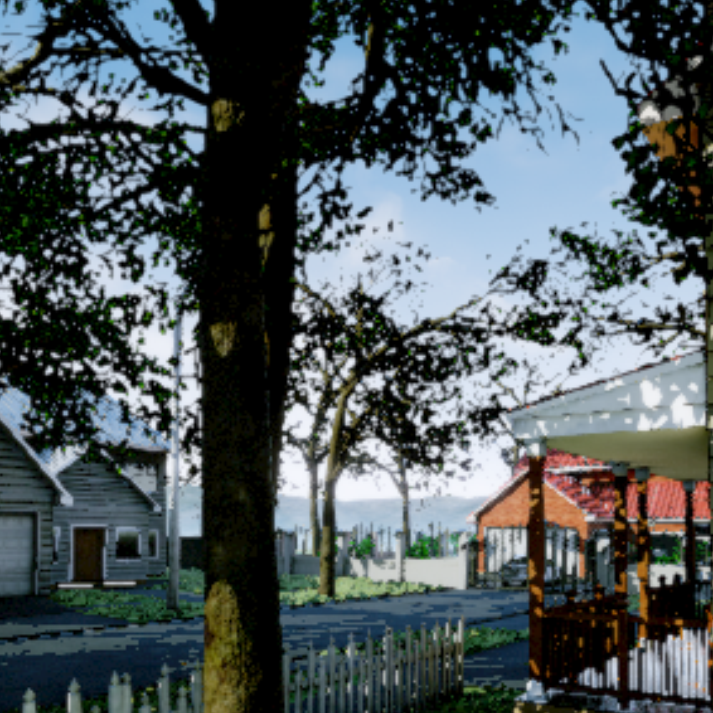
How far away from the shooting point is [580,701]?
7.99 metres

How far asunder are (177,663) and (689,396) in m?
10.3

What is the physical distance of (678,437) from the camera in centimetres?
854

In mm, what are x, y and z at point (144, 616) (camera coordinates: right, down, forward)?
(-5885, 7270, 21421)

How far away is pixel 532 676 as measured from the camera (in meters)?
8.15

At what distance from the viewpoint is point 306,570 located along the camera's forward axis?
3971cm

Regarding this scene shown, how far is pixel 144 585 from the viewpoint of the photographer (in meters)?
31.5

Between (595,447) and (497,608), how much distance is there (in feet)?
56.9

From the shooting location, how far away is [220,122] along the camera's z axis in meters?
5.32

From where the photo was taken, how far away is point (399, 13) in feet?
60.1

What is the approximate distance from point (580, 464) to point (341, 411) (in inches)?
823

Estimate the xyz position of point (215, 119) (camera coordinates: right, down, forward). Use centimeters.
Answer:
(-88, -142, 535)

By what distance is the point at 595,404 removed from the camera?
830 centimetres

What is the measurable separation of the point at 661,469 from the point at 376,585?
2279 cm

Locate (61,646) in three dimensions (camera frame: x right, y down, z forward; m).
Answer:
(-6.18, 6.11, 16.04)

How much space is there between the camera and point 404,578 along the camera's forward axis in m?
36.5

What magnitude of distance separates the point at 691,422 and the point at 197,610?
18294 mm
